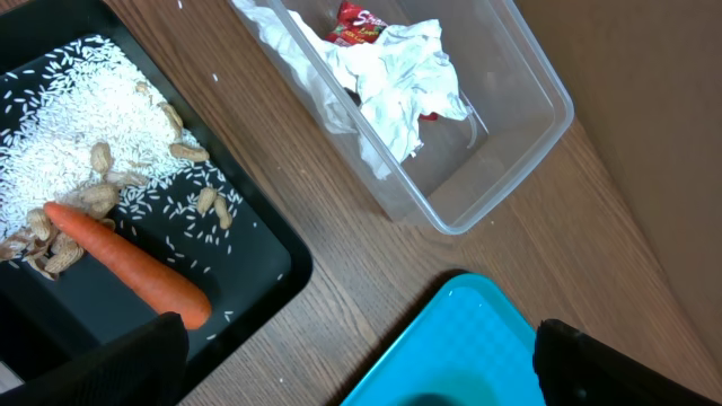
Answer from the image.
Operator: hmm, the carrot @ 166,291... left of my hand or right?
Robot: left
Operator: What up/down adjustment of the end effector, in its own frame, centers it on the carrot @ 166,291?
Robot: 0.101 m down
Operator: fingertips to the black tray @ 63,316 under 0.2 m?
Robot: no
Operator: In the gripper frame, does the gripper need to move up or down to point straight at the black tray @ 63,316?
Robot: down
